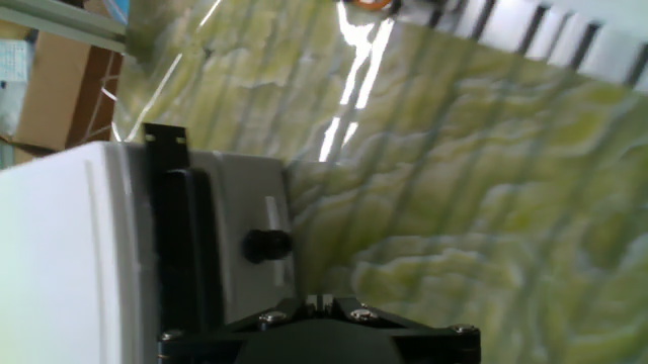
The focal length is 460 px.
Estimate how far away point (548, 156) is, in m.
0.35
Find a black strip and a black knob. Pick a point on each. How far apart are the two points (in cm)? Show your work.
Black strip: at (633, 72), depth ≈ 32.6 cm
Black knob: at (266, 244), depth ≈ 37.5 cm
Offset across the image ≈ 29.7 cm
Depth offset = 37.5 - 32.6 = 4.9 cm
Total distance = √(offset across the image² + depth offset²) = √(29.7² + 4.9²) = 30.1 cm
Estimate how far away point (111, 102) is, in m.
1.56
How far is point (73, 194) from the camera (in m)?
0.30
